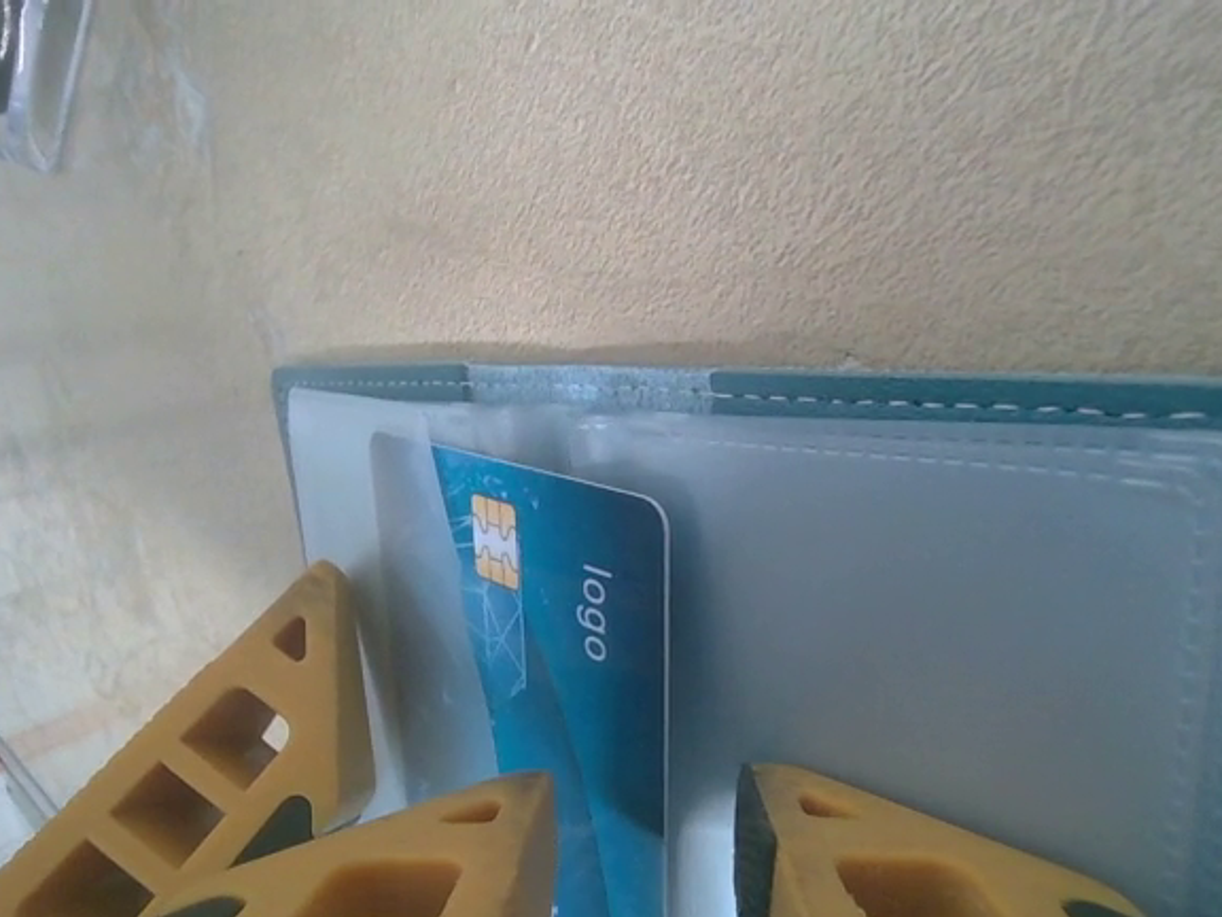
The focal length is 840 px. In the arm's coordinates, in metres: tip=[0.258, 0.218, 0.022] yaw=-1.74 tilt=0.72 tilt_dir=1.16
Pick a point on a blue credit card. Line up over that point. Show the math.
Blue credit card: at (563, 557)
Spot straight below the gripper: (666, 795)
Error right in the picture ≈ -0.016 m
Error up in the picture ≈ 0.026 m
Picture right, in the arm's axes = (cos(yaw), sin(yaw)) = (cos(-1.74), sin(-1.74)) = (-0.168, -0.986)
Picture up, in the arm's axes = (-sin(yaw), cos(yaw)) = (0.986, -0.168)
Move = error right · picture right + error up · picture up = -0.016 · (-0.168, -0.986) + 0.026 · (0.986, -0.168) = (0.028, 0.011) m
New position = tip + move = (0.258, 0.218) + (0.028, 0.011) = (0.286, 0.229) m
Length of the move = √(0.028² + 0.011²) = 0.030 m
Lined up before the move (within 0.02 m)? 0.030 ≥ 0.02, so no
